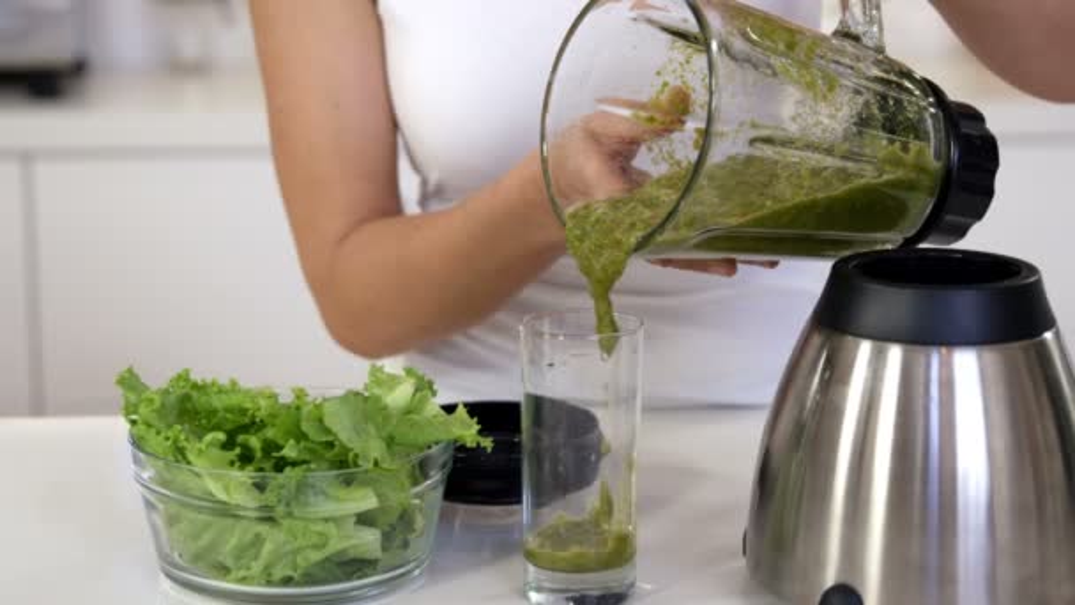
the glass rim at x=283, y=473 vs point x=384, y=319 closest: glass rim at x=283, y=473
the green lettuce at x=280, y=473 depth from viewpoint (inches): 49.7
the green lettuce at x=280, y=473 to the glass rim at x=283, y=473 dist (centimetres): 1.3
